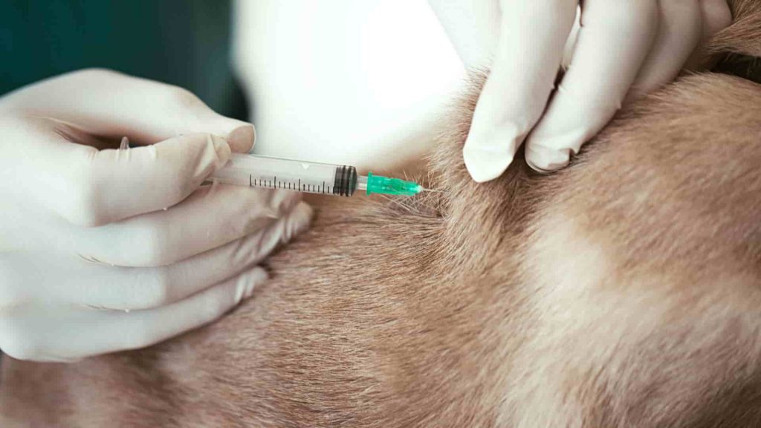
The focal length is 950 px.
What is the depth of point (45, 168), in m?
0.295
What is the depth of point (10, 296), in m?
0.321
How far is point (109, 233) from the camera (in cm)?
30.5
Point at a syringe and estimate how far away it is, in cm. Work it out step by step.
Position in the image: (307, 177)
Edges: (217, 170), (422, 188)
Size in the image = √((422 − 217)² + (188 − 170)²) = 206 px
Real size ≈ 6.7 cm
Distance from the camera = focal length × real size / size in the image = 950 × 6.7 / 206 = 30.9 cm
